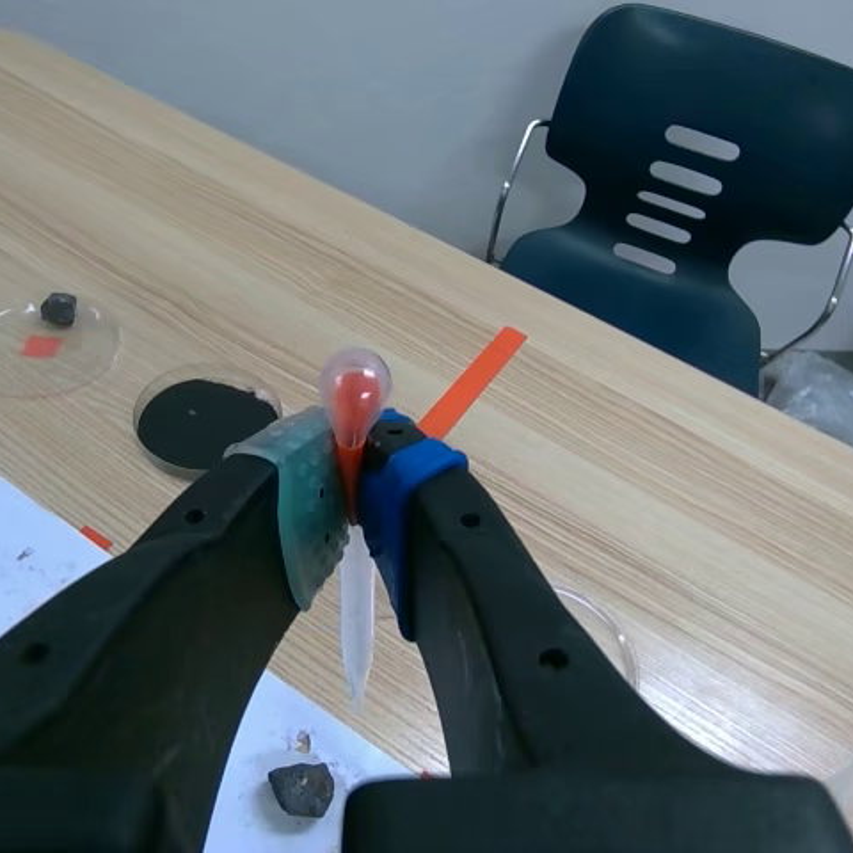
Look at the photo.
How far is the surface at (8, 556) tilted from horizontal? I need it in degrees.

1

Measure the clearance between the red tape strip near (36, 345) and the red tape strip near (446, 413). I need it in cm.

24.1

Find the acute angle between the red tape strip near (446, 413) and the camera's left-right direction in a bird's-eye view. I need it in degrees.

58

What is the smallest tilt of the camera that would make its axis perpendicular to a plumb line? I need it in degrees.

48

